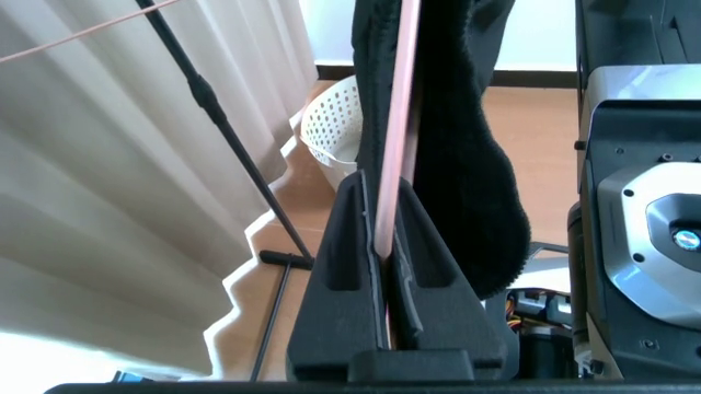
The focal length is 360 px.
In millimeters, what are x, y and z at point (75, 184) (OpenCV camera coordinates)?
(-529, -24, 683)

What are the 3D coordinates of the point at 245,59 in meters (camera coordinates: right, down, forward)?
(-0.321, -0.434, 1.119)

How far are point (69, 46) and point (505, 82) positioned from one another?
149.5 cm

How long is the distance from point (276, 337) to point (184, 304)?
31.2 cm

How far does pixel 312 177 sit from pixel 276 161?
6.43 inches

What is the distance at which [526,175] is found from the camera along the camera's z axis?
1.280 metres

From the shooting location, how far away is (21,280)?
1.925ft

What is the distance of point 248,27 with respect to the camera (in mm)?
1121

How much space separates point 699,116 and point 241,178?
42.56 inches

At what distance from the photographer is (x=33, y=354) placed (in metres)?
0.597

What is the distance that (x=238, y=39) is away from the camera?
3.493 feet

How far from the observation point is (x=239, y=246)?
46.55 inches

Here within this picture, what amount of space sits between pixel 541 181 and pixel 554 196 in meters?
0.072

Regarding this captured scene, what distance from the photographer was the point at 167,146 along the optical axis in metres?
0.905

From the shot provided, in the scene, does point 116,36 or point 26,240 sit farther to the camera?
point 116,36

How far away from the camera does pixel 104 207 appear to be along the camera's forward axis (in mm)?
748

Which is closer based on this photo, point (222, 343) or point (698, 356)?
point (698, 356)

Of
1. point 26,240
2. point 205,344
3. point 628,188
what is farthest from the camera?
point 205,344

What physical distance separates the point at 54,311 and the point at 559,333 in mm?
1030

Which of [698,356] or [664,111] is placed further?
[664,111]

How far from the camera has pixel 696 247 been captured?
0.906 feet

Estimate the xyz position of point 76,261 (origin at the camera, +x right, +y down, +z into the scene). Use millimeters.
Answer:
(-515, 122, 668)

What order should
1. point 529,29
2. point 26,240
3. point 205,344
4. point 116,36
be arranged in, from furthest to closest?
point 529,29 → point 205,344 → point 116,36 → point 26,240
